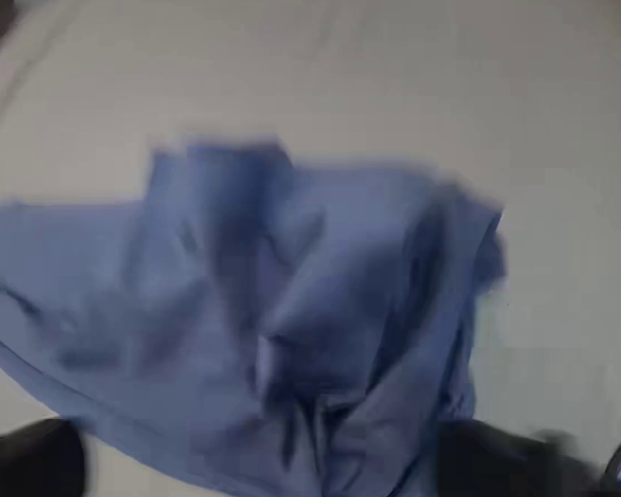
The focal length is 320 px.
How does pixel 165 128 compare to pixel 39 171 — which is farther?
pixel 39 171

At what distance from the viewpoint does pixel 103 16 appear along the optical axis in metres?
0.36

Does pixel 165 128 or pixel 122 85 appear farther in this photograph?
pixel 122 85

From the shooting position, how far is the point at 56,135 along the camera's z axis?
27.0cm

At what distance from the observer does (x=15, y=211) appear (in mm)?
245

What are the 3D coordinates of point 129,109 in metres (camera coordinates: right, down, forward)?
(-0.160, -0.133, 0.245)

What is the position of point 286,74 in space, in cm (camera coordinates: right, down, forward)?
(-1.3, -12.9, 21.5)

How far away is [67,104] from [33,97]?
0.16 m

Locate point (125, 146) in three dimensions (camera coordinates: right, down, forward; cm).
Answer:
(-15.1, -8.9, 22.9)

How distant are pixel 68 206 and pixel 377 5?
0.33 metres

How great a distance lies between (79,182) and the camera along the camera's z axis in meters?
0.23

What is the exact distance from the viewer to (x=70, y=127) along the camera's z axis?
26.6 centimetres

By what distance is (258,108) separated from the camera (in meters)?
0.21

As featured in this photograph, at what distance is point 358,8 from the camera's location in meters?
0.23

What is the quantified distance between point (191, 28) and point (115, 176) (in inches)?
7.23

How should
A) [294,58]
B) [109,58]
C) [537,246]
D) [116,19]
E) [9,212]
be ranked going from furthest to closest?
1. [116,19]
2. [109,58]
3. [9,212]
4. [294,58]
5. [537,246]

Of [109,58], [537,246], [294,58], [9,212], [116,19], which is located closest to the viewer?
[537,246]

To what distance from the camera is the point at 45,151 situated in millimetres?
267

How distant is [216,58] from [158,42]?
0.10 metres

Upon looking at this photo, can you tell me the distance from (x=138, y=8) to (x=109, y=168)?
0.31 m

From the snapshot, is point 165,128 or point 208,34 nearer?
point 165,128

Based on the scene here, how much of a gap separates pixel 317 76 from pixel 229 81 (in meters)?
0.07

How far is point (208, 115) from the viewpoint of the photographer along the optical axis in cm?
21.7
